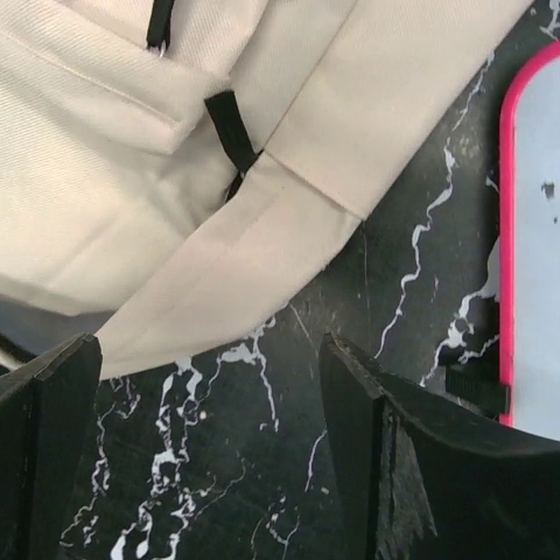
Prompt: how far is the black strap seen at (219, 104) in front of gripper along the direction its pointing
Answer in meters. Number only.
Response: 0.075

